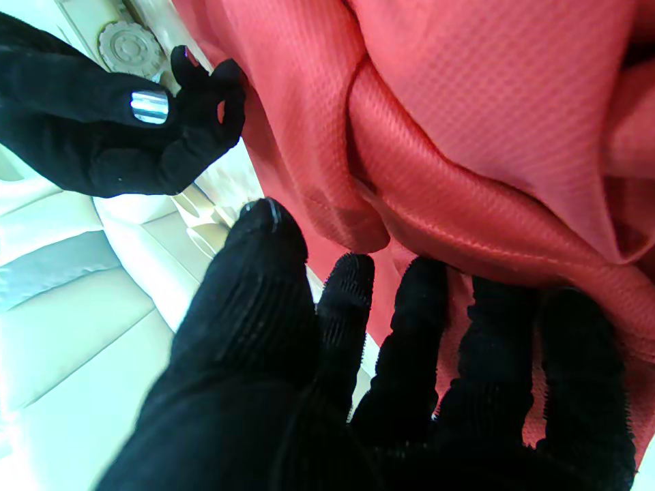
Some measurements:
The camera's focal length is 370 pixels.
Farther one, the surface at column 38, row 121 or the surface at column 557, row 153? The surface at column 38, row 121.
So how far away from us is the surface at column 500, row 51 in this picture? Approximately 5.6 cm.
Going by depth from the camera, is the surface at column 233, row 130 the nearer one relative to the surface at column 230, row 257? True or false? False.
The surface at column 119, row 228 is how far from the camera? Approximately 76.5 cm.
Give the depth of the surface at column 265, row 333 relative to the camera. Approximately 6.5 cm.
